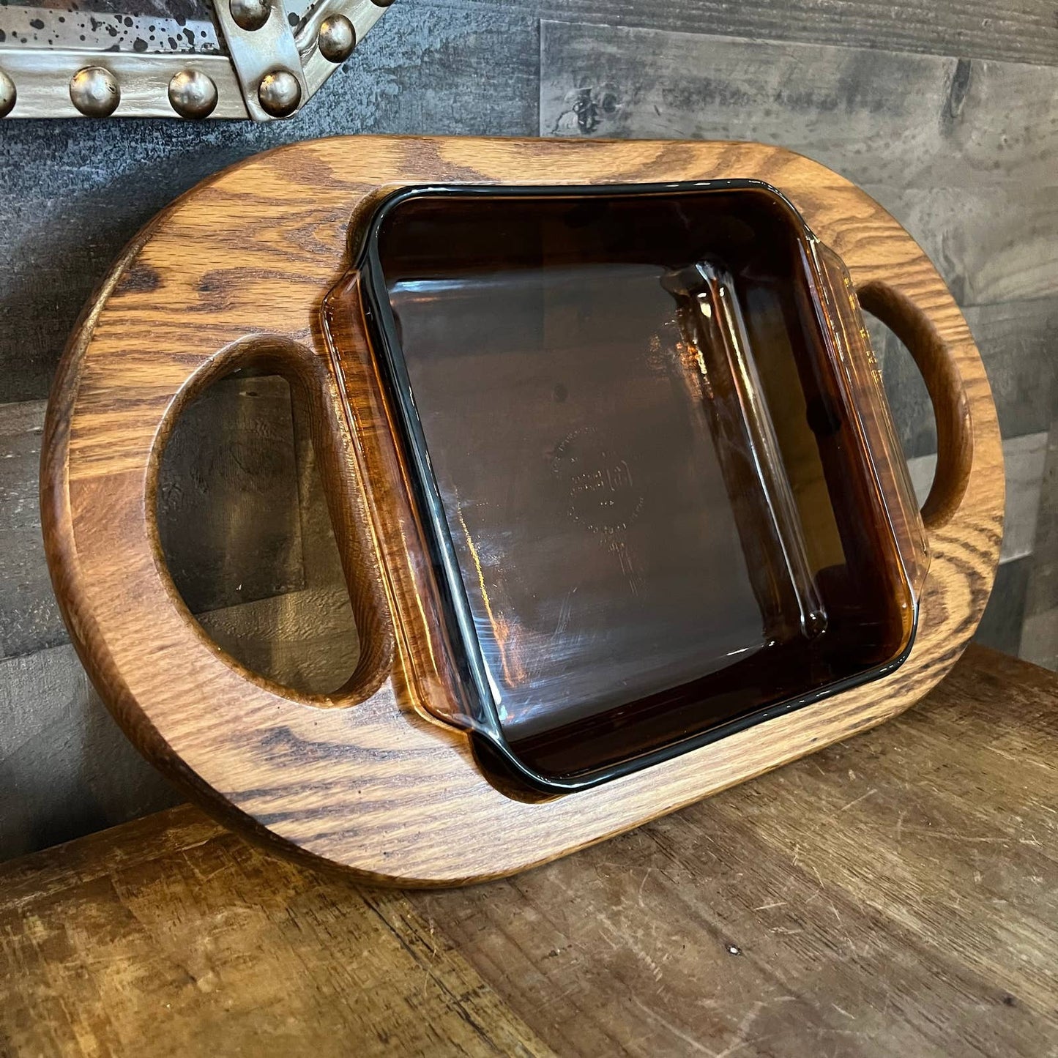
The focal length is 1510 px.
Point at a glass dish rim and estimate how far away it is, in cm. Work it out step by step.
Position in the image: (436, 508)
Endpoints: (453, 187), (630, 770)
Apparent size = √((630 - 453)² + (770 - 187)²) = 609 px
Real size ≈ 19.6 cm
Distance from the camera = focal length · real size / apparent size = 1510 · 19.6 / 609 = 48.6 cm
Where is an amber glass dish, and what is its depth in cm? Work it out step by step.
Position in the image: (638, 465)
Endpoints: (523, 190), (744, 723)
Apparent size = √((744 - 523)² + (723 - 190)²) = 577 px
Real size ≈ 21.8 cm
Distance from the camera = focal length · real size / apparent size = 1510 · 21.8 / 577 = 57.1 cm
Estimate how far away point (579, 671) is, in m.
0.551
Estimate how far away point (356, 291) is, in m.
0.483
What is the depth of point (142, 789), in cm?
58.0
